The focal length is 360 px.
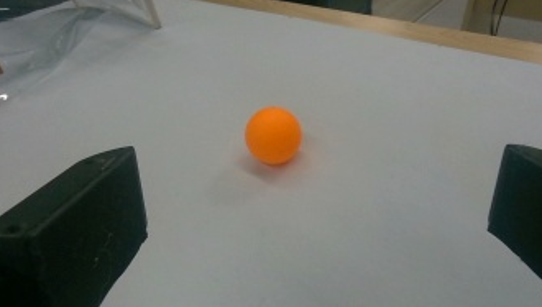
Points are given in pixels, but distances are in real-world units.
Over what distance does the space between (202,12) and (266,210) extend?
40.1 centimetres

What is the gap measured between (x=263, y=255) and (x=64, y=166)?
0.603 ft

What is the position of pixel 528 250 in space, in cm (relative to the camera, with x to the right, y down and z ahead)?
(5.8, 2.2, 7.6)

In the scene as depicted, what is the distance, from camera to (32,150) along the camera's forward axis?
310 millimetres

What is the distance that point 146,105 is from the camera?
1.132ft

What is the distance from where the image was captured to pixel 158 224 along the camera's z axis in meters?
0.231

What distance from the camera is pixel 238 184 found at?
251mm

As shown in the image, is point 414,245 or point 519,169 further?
point 414,245

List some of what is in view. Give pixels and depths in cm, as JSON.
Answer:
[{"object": "ball", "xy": [273, 133], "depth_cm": 24.1}]

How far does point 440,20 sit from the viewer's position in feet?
6.303

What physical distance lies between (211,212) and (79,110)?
202 mm

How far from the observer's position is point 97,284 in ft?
0.231

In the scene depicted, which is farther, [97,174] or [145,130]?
[145,130]

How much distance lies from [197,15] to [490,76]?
1.275 feet

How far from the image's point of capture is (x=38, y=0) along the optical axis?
1.902 feet

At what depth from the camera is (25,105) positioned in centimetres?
37.1

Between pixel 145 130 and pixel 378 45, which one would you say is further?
pixel 378 45

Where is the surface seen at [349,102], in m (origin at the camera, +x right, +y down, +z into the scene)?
(0.070, -0.045, 0.315)
